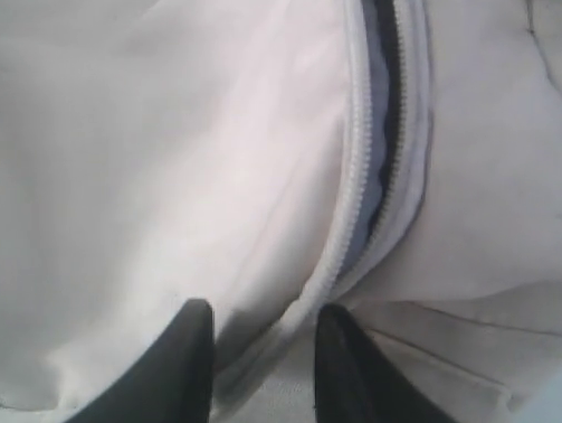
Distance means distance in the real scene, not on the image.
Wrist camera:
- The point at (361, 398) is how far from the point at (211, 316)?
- around 4.0 centimetres
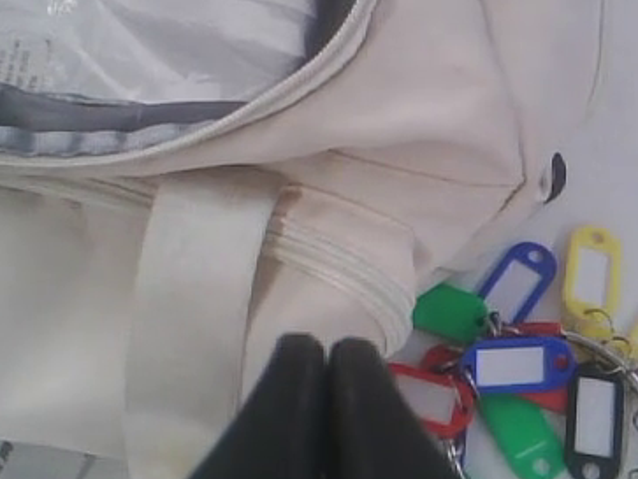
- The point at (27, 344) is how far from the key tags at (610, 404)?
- around 22.3 centimetres
